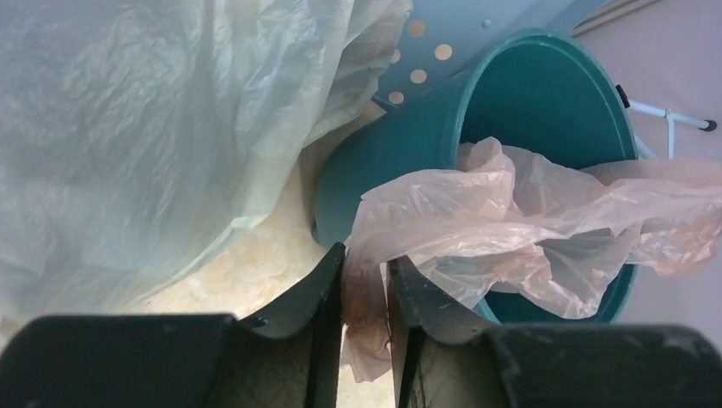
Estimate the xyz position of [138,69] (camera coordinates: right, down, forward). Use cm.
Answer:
(-10.7, -6.5, 17.9)

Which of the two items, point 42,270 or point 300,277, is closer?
point 42,270

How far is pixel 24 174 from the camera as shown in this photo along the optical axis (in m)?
0.160

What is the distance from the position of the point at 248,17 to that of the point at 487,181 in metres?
0.166

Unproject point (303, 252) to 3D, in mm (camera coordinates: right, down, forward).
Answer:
(-70, 60, 457)

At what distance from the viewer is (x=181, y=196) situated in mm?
229

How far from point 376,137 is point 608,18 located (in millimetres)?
720

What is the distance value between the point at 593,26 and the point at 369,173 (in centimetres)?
74.9

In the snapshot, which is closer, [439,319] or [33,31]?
[439,319]

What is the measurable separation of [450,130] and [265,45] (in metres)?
0.127

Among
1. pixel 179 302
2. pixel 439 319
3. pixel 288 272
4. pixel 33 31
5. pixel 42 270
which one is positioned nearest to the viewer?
pixel 439 319

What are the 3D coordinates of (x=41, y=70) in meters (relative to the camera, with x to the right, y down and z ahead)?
(-0.134, -0.056, 0.156)

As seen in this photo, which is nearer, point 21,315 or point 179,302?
point 21,315

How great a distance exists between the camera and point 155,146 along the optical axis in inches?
7.81

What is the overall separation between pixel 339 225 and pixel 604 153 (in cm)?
26.5

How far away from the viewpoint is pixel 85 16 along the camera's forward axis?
161 mm

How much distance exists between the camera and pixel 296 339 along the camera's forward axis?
0.061 meters

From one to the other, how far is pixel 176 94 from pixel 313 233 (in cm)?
28.2

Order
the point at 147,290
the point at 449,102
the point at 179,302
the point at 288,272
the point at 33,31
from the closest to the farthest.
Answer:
the point at 33,31 → the point at 449,102 → the point at 147,290 → the point at 179,302 → the point at 288,272

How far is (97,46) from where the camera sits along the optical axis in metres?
0.166

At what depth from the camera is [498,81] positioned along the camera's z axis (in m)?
0.338

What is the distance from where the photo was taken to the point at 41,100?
0.519ft

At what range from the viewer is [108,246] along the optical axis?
201 millimetres
